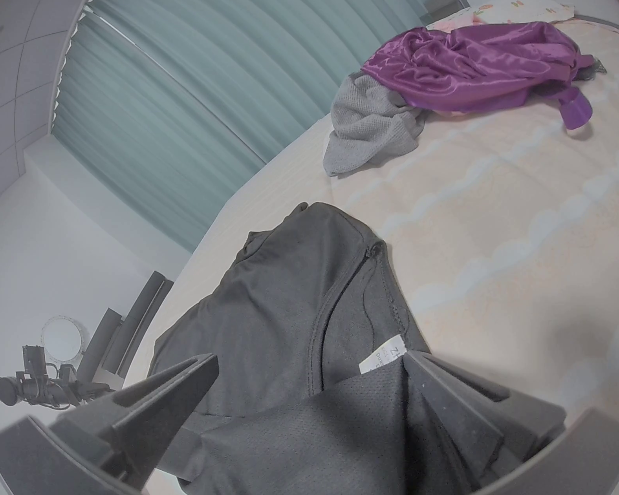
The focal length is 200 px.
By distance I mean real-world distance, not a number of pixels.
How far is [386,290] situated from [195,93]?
1819mm

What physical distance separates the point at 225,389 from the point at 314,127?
1.087m

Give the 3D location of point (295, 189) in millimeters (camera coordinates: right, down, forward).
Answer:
(-27, -116, 403)

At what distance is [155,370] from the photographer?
332mm

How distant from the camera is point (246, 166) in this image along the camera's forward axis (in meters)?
1.587

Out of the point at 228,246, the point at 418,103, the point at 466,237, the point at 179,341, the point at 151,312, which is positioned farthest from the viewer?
the point at 151,312

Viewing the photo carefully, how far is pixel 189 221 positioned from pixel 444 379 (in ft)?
8.183

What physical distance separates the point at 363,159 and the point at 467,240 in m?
0.184

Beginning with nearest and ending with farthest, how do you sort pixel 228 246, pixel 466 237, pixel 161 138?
pixel 466 237 → pixel 228 246 → pixel 161 138

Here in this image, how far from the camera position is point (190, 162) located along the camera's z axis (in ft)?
5.204

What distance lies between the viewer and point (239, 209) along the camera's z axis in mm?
773

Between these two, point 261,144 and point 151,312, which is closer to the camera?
point 261,144

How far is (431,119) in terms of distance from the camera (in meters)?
0.235

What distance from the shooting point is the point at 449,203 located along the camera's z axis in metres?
0.142

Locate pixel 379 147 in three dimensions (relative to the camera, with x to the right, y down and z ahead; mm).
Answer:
(88, -126, 233)

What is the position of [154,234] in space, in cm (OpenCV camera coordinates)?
(-190.1, -17.6, 212.0)

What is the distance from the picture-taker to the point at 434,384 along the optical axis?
6.1 cm

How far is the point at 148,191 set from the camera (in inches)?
71.27

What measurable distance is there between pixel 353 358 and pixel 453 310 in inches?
2.58

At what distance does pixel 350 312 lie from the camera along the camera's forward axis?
14.0 centimetres

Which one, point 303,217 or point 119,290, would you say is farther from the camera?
point 119,290

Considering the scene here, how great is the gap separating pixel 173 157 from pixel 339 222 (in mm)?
2017
